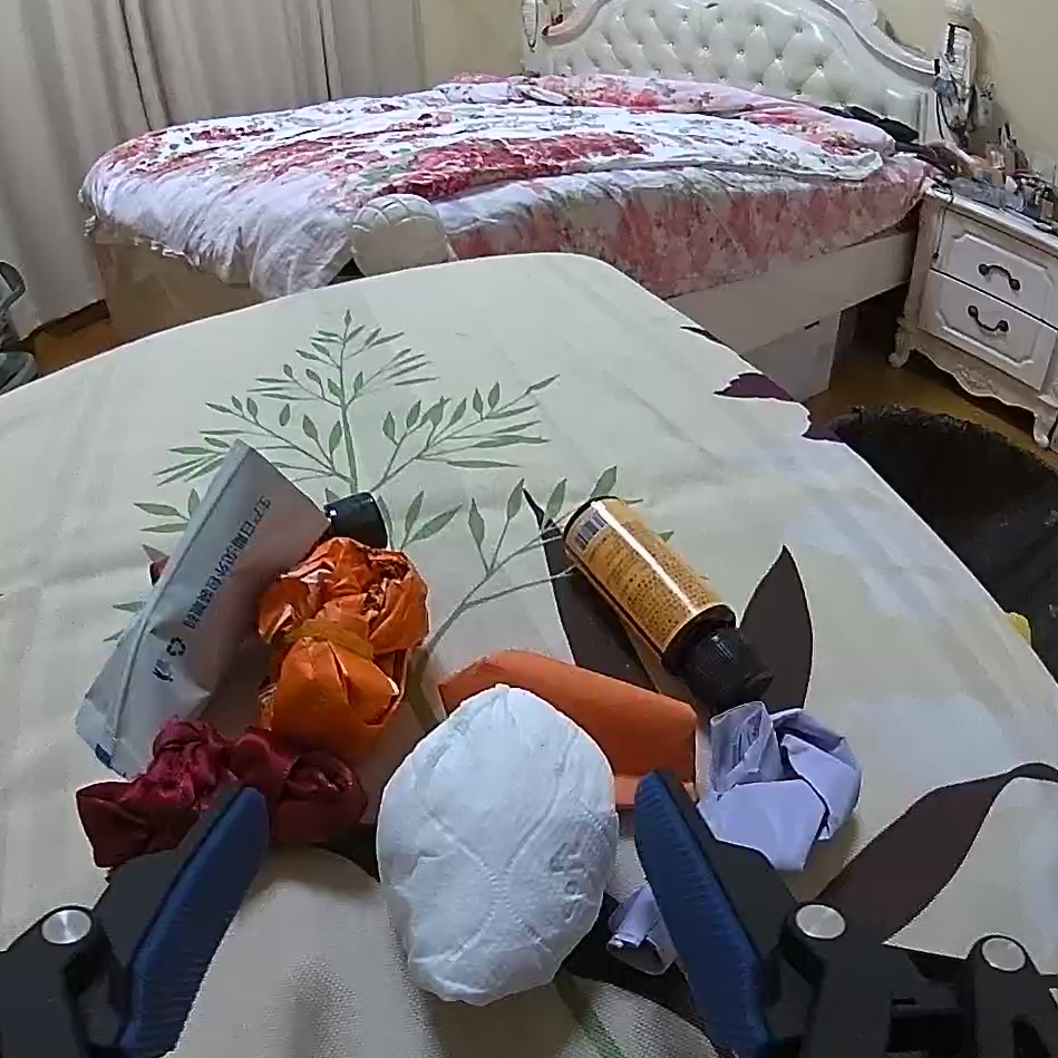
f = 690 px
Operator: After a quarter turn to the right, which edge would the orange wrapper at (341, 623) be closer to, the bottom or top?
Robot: Top.
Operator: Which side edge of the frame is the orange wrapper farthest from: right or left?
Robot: Right.
